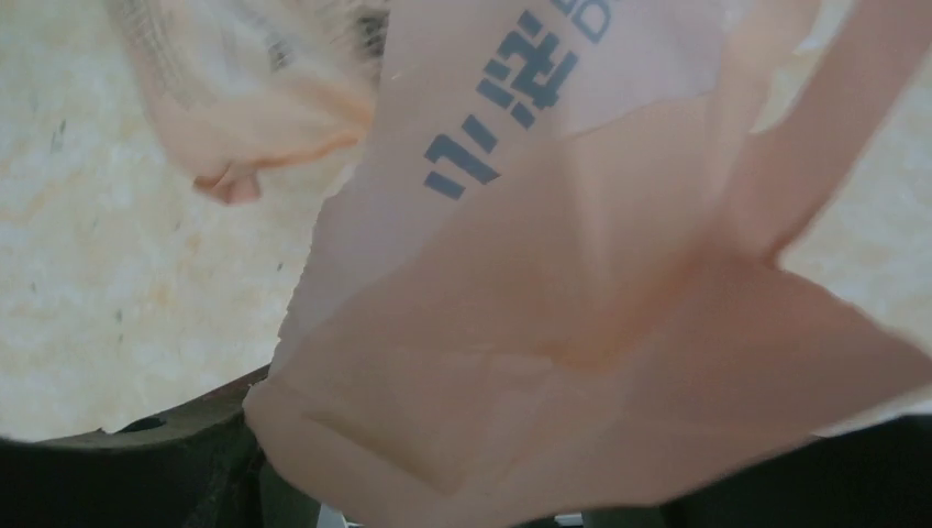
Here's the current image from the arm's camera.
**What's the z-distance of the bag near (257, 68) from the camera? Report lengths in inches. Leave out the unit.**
6.9

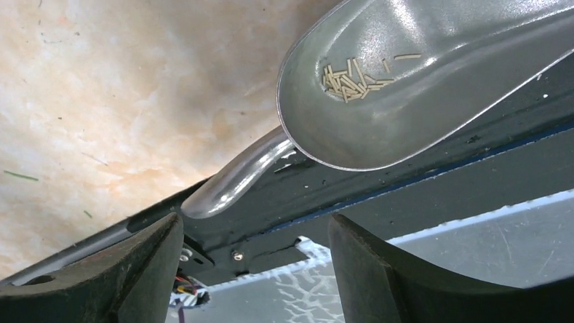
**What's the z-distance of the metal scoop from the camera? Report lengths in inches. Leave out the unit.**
5.7

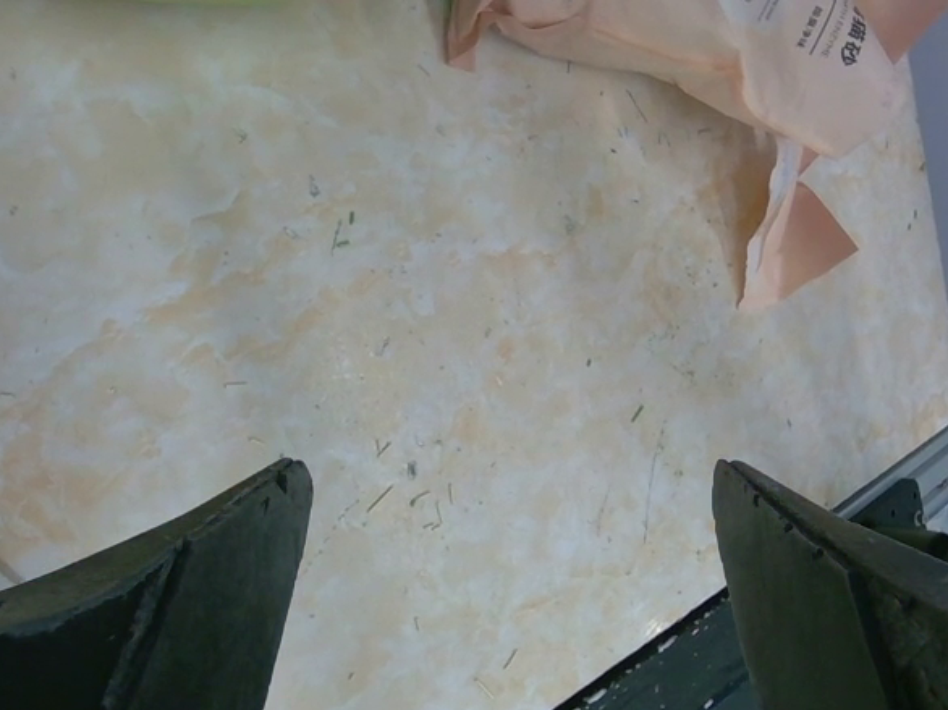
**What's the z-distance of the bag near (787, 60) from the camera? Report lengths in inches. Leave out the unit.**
14.9

